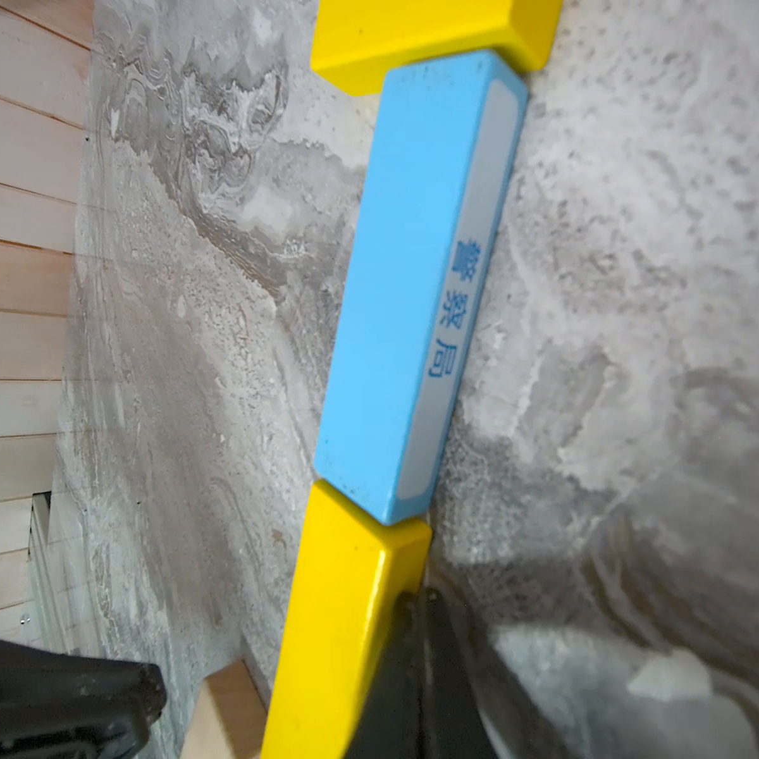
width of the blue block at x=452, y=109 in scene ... 30 millimeters.
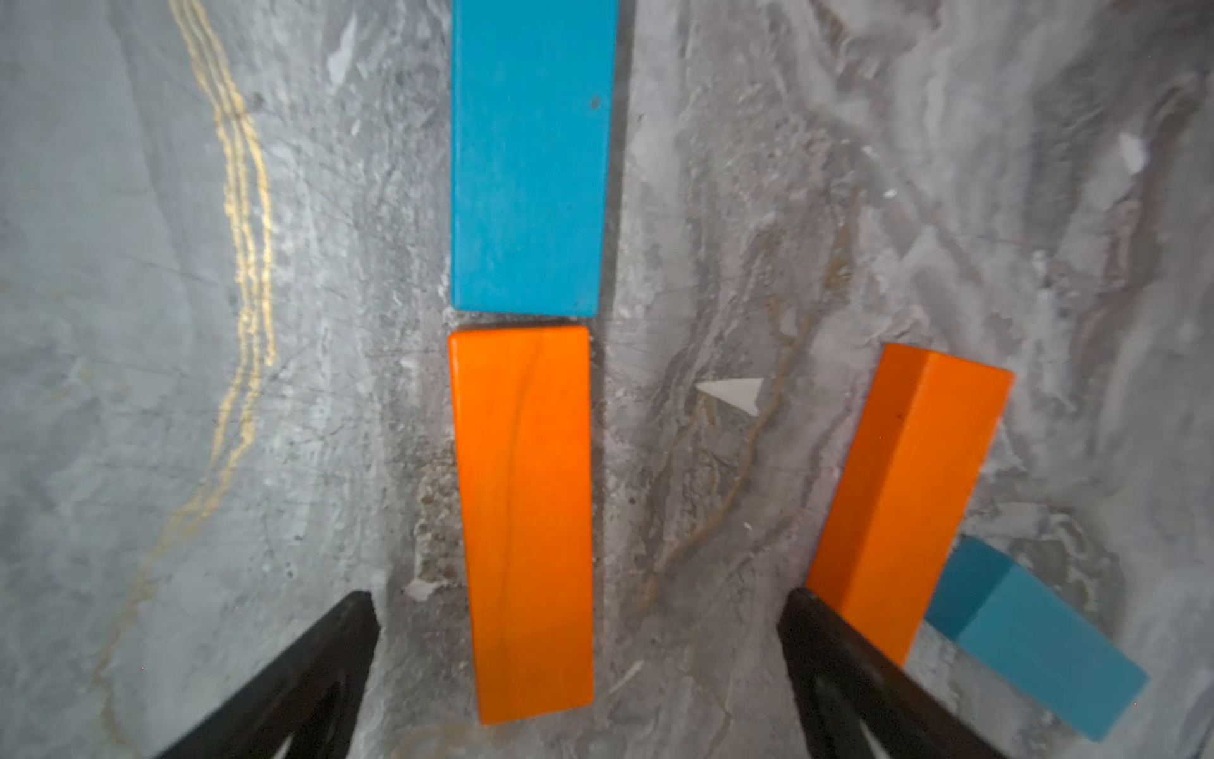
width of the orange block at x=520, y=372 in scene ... 28 millimeters.
